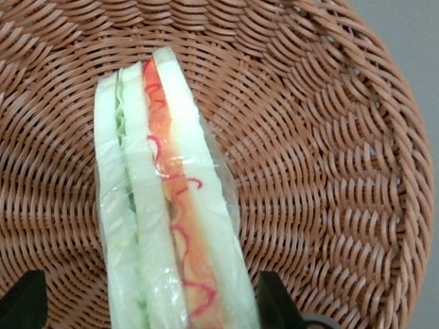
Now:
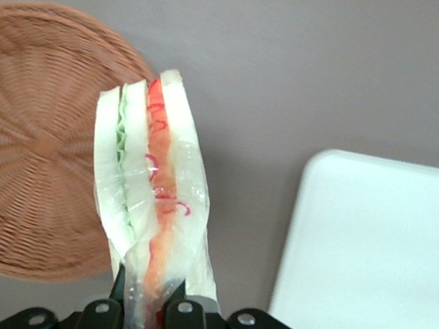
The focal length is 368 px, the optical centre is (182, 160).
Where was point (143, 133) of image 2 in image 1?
moved
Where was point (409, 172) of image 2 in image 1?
out of view
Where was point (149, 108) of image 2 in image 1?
moved
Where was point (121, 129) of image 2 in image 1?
moved
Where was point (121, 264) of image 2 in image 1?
on the gripper
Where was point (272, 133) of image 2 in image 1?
out of view
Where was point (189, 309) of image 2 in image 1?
on the gripper
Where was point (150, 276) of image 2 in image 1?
moved
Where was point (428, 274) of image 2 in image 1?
out of view
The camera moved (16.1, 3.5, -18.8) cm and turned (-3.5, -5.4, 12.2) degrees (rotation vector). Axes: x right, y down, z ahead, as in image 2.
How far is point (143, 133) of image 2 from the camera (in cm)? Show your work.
In image 1: it moved, so can't triangulate
Depth by eye ≈ 17.1 cm
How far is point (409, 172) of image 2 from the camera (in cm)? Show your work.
In image 1: out of view, so can't triangulate
Depth by eye ≈ 42.2 cm
